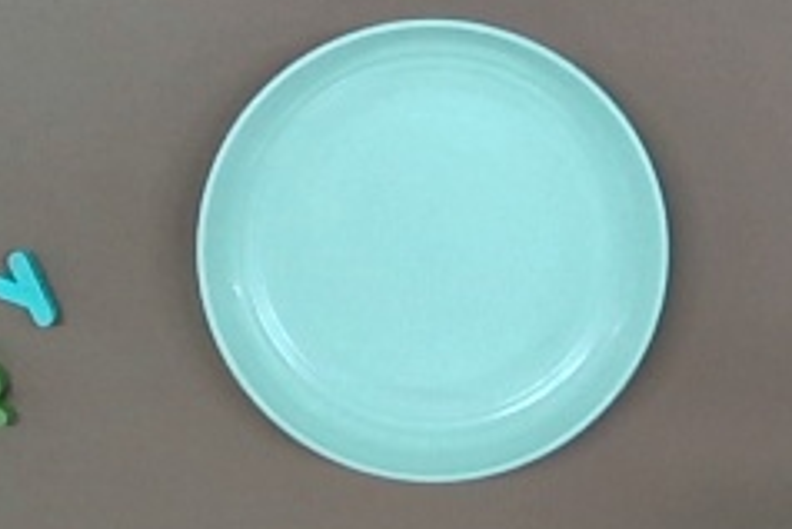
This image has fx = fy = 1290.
Q: Does the blue plate measure wider than 410mm across? Write 1 for yes and 0 for no.
A: 0
